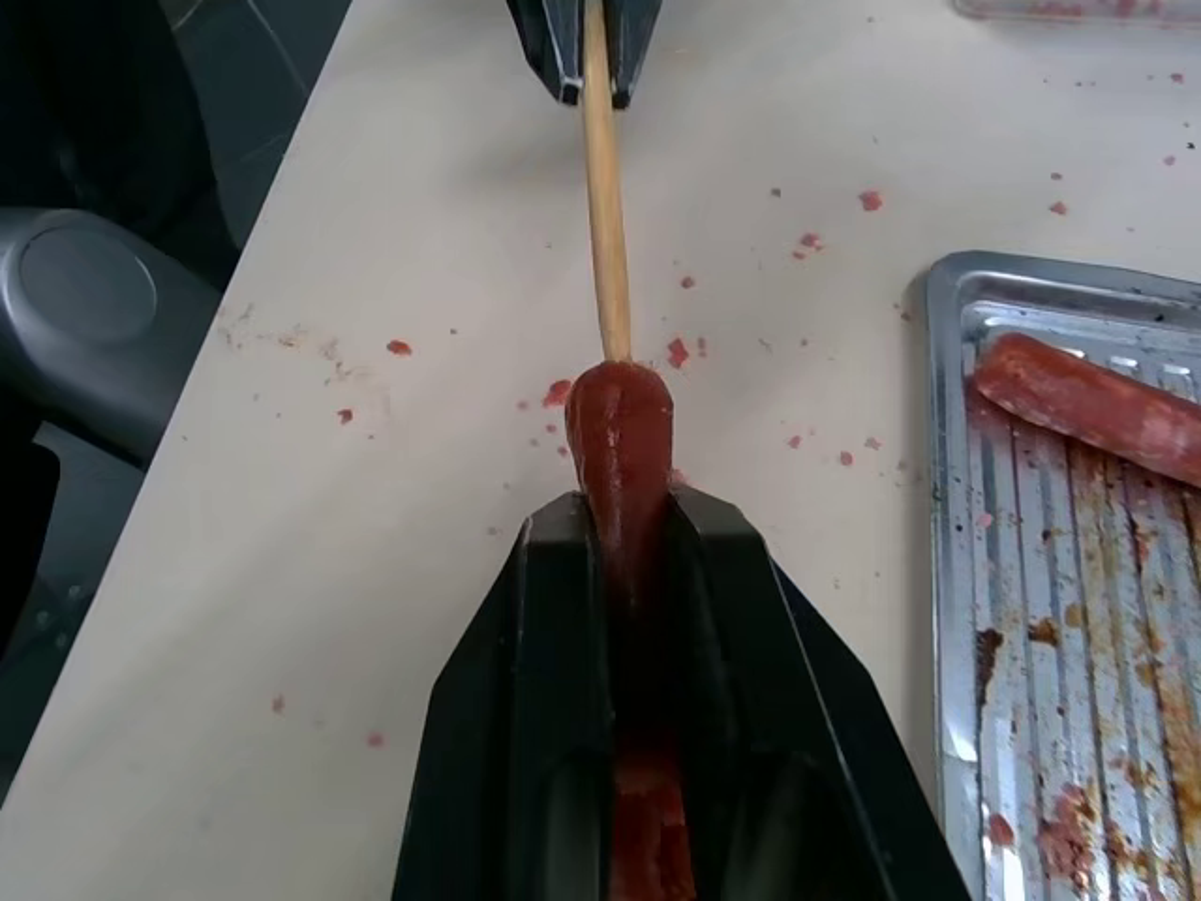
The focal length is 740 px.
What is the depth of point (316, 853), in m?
0.139
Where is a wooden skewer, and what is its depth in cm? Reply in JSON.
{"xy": [610, 273], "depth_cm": 10.7}
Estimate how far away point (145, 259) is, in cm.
34.6
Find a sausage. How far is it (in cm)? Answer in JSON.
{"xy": [1027, 376], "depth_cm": 16.6}
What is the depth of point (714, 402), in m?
0.183
